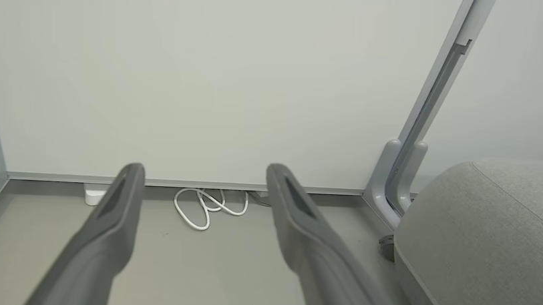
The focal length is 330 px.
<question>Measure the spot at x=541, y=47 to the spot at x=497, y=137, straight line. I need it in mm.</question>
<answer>Best guess: 244 millimetres.</answer>
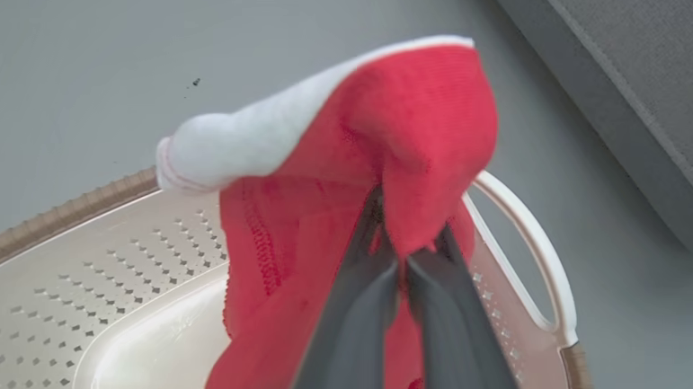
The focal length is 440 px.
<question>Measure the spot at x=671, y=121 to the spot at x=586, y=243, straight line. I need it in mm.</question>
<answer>Best guess: 151 millimetres.</answer>
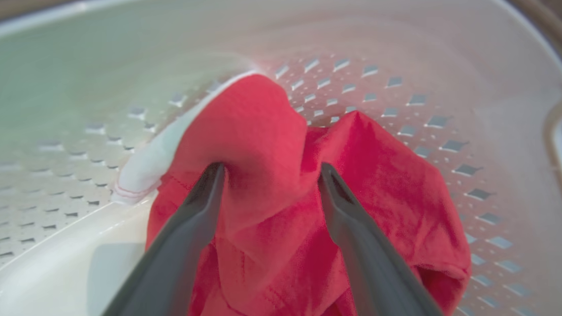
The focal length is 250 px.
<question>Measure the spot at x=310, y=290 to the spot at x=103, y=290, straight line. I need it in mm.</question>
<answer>Best guess: 133 millimetres.</answer>
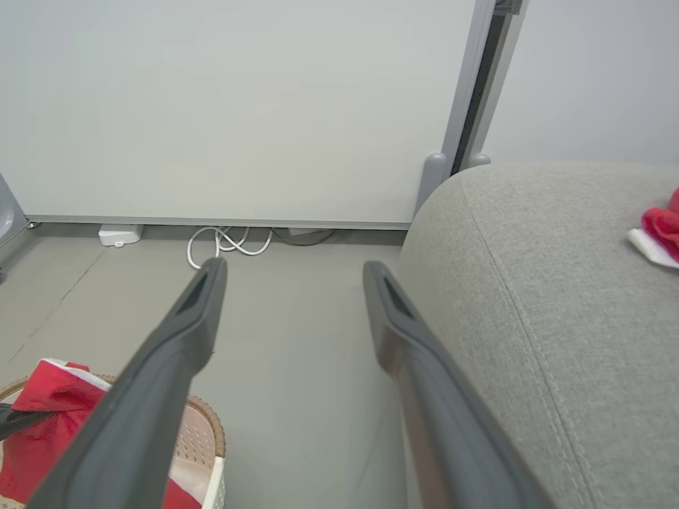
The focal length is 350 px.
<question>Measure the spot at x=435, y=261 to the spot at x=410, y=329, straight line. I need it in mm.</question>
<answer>Best guess: 288 millimetres.</answer>
